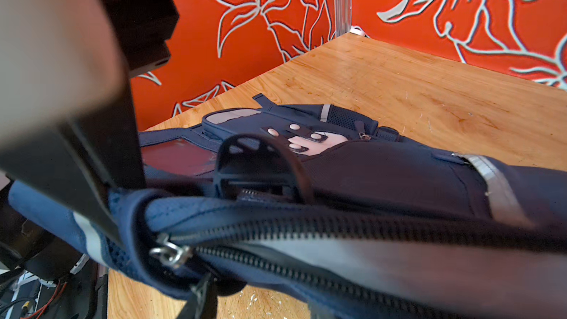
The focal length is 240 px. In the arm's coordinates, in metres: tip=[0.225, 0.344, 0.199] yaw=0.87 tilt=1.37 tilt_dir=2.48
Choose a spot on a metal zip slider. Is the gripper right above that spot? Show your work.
Metal zip slider: pixel (170, 252)
Spot straight below the gripper: (261, 280)
Offset right in the image ≈ -0.021 m
Offset up in the image ≈ -0.002 m
Image right, in the arm's axes = (cos(yaw), sin(yaw)) = (cos(0.87), sin(0.87)) = (0.645, 0.764)
Image up, in the arm's axes = (-sin(yaw), cos(yaw)) = (-0.764, 0.645)
Move = offset right × image right + offset up × image up = -0.021 × (0.645, 0.764) + (-0.002) × (-0.764, 0.645) = (-0.012, -0.017) m
Target = tip + move = (0.225, 0.344) + (-0.012, -0.017) = (0.213, 0.327) m
Length of the move = √((-0.012)² + (-0.017)²) = 0.021 m
Lined up (within 0.02 m)? 0.021 ≥ 0.02, so no
